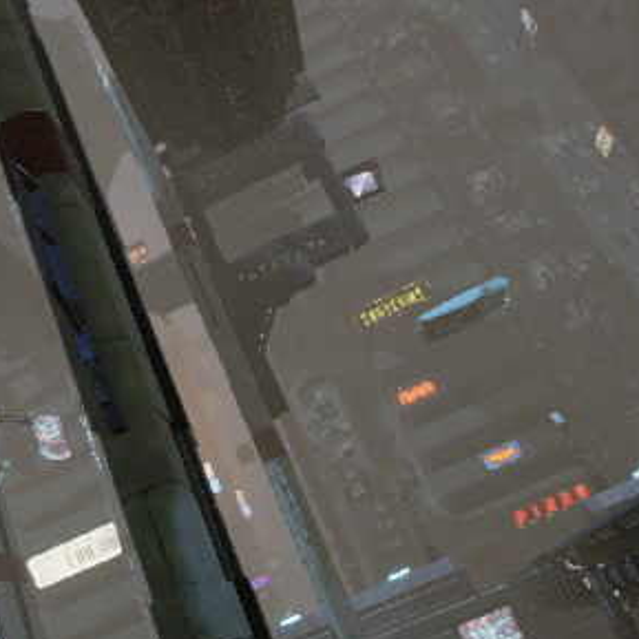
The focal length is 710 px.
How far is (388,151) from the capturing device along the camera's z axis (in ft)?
179

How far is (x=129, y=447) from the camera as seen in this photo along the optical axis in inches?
289

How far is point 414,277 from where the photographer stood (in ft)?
166

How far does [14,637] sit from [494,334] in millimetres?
35334

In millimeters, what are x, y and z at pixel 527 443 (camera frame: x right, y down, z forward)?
(12475, 7902, 44456)

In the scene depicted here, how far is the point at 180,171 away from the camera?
3129 centimetres

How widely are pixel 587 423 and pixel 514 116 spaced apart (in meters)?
25.8

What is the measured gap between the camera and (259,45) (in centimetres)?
2246

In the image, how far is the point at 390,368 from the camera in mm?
47542

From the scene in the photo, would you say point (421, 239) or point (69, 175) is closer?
point (69, 175)

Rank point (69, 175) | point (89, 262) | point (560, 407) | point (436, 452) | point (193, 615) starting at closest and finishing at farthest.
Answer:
point (193, 615) < point (89, 262) < point (69, 175) < point (436, 452) < point (560, 407)

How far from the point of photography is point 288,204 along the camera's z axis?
156ft

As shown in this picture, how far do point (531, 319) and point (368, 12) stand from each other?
3114 centimetres

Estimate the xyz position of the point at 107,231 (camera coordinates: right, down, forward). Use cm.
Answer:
(-295, -116, 969)

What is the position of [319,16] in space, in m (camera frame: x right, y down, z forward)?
(-0.51, -23.56, 61.15)

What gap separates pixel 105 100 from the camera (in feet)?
232

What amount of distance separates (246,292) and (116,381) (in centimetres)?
1929

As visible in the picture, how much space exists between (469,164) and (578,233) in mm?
10764

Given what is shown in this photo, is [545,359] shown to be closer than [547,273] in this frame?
Yes

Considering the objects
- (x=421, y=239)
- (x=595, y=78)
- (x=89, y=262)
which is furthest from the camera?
(x=595, y=78)

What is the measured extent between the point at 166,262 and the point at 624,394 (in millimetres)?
30350

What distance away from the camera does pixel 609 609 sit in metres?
19.7

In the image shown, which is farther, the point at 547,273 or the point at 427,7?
the point at 427,7
